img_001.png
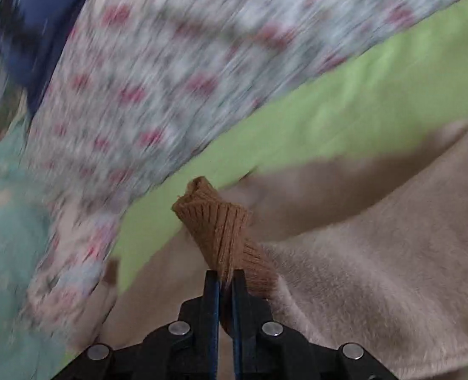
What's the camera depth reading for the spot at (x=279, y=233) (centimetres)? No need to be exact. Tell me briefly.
Looks like 31 cm.
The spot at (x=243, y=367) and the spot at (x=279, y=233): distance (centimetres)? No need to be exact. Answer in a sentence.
They're about 26 cm apart.
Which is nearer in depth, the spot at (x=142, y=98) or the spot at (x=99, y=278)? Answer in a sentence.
Pretty sure it's the spot at (x=142, y=98).
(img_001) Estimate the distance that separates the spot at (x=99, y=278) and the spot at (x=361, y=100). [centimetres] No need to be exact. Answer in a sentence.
That's roughly 69 cm.
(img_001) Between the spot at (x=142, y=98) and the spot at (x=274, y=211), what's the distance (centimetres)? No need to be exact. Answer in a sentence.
That's roughly 30 cm.
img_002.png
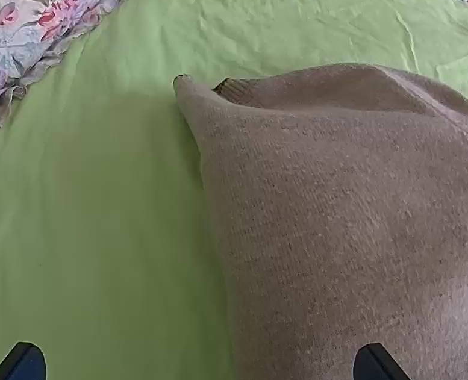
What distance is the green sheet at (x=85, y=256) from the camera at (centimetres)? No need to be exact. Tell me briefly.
25 cm from the camera.
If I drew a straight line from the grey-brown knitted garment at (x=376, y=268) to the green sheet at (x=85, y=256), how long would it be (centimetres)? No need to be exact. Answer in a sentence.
I'd say 20 cm.
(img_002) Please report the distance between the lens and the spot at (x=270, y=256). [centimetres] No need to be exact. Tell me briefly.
Estimated at 17 cm.
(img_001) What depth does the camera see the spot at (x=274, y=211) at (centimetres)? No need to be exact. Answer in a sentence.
It's 32 cm away.
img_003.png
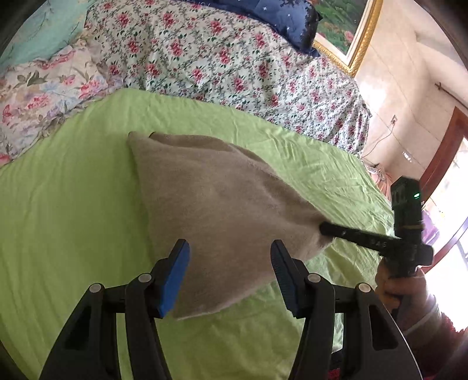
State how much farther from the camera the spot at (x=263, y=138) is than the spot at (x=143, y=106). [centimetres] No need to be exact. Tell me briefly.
14 cm, approximately.
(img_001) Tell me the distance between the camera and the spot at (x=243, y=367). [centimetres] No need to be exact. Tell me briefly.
Around 6 cm.
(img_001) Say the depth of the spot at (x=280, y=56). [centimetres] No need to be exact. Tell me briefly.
Roughly 37 cm.
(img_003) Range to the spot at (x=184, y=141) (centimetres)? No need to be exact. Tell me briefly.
Around 32 cm.
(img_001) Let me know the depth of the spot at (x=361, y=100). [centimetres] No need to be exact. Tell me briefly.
Somewhere near 31 cm.
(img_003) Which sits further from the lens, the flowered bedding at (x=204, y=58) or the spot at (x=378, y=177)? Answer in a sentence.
The spot at (x=378, y=177) is farther.
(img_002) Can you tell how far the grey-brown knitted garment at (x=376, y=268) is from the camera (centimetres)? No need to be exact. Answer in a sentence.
It's about 16 cm away.
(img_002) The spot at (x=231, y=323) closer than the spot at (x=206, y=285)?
yes
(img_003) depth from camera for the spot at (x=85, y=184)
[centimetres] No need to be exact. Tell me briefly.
21 cm.
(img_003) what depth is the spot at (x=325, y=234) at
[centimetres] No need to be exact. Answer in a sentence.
It's about 22 cm away.
